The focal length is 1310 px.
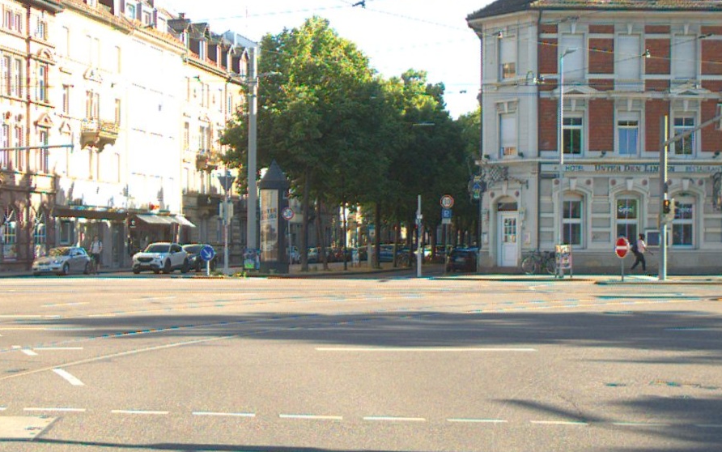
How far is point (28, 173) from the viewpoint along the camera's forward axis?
72.1m

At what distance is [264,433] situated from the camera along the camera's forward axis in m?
9.64

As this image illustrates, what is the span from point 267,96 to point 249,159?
8.14m

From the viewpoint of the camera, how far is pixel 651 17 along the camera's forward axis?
59232 millimetres

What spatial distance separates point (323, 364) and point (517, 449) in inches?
218

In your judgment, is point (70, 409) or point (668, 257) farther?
point (668, 257)

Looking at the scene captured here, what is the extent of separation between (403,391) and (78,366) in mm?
3768

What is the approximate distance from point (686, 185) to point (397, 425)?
50.8m

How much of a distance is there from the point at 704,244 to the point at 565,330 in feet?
134

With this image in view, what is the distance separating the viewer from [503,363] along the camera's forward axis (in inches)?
604

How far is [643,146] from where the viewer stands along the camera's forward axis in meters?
59.0

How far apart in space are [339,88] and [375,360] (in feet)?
179

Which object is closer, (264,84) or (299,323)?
(299,323)

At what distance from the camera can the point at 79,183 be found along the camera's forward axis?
78751 millimetres

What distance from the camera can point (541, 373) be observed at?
14400 millimetres

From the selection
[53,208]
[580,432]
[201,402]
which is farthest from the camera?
[53,208]

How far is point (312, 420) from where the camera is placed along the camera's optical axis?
1047 centimetres

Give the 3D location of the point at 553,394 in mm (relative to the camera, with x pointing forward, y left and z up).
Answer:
(12695, -1837, -1532)

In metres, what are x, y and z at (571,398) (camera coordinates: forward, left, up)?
(12.45, -1.97, -1.54)

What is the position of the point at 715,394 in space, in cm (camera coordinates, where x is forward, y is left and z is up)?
(1299, -344, -156)

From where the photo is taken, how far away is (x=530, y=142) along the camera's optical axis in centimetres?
5864

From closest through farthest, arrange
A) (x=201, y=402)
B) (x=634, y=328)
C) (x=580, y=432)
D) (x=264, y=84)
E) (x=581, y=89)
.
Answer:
(x=580, y=432), (x=201, y=402), (x=634, y=328), (x=581, y=89), (x=264, y=84)

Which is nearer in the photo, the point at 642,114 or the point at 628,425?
the point at 628,425
